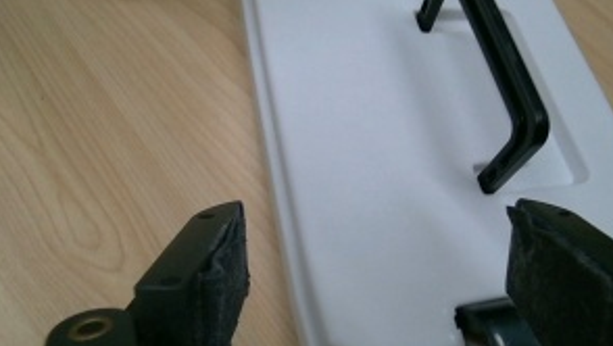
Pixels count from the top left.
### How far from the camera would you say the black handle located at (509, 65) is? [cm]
around 17.1 cm

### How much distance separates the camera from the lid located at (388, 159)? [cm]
around 19.5 cm

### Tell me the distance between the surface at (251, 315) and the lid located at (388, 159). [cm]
around 8.7 cm

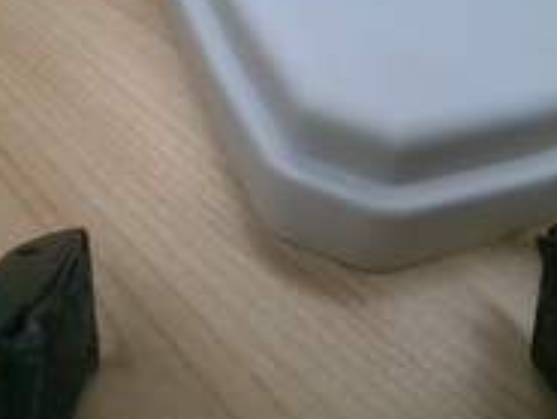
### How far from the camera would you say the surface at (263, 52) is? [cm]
around 10.2 cm

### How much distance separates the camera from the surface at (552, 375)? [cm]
around 9.9 cm

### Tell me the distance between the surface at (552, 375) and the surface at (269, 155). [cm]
around 5.4 cm

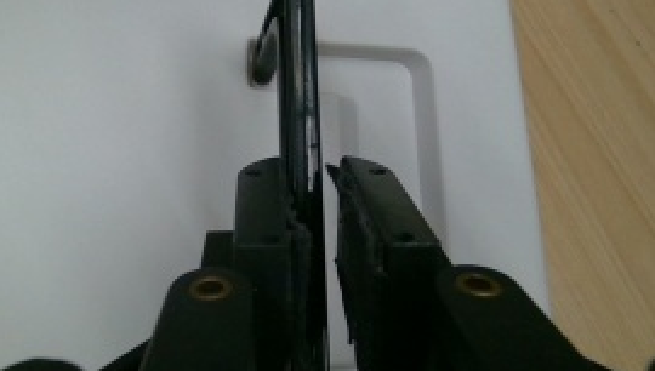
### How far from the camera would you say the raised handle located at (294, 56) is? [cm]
around 9.5 cm

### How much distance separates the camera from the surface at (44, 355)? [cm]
around 12.5 cm

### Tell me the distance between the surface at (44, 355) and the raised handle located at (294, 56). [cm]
around 9.6 cm

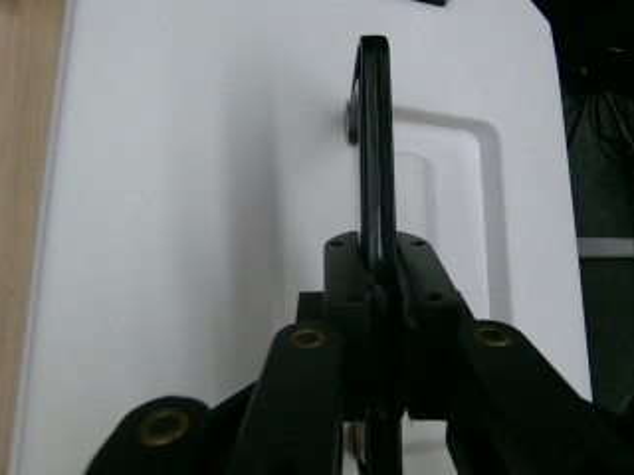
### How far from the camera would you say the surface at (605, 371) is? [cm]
around 136.3 cm

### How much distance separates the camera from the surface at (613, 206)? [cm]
around 150.6 cm

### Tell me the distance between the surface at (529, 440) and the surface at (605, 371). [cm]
around 166.0 cm

